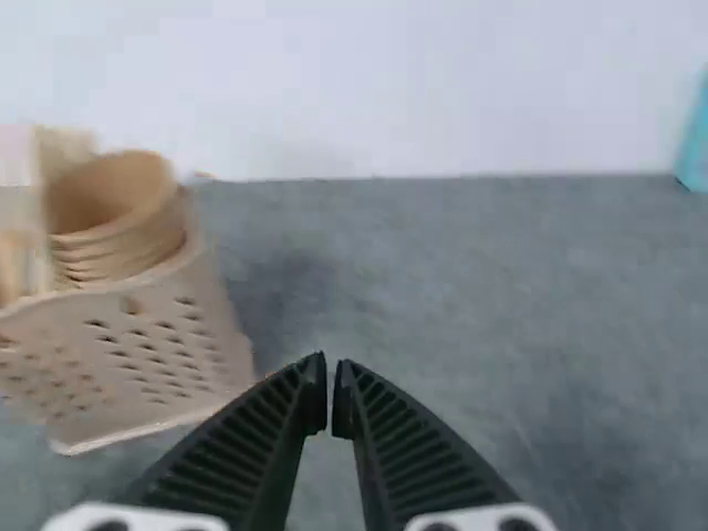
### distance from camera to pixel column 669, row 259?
39.5 centimeters.

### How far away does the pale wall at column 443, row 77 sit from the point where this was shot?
47.7 centimeters.

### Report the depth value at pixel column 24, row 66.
48.5 centimeters.

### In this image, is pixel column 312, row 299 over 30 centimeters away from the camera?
Yes.

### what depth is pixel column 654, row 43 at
43.8 centimeters.

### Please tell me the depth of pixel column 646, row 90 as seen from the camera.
47.0 centimeters.

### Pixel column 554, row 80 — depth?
47.2 centimeters.

